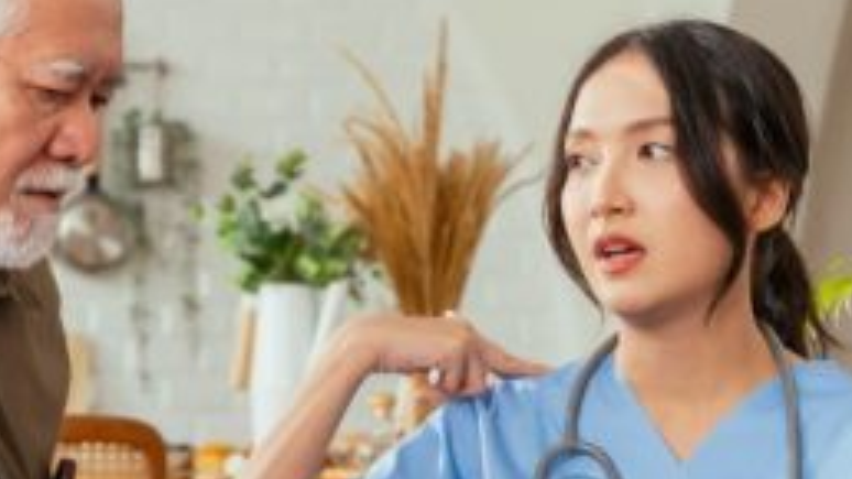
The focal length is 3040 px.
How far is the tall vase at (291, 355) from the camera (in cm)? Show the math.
Endpoints: (265, 284), (258, 445)
Real size ≈ 24.6 cm
Size in pixels = √((265 − 258)² + (445 − 284)²) = 161 px
Depth = focal length × real size / size in pixels = 3040 × 24.6 / 161 = 464.5 cm
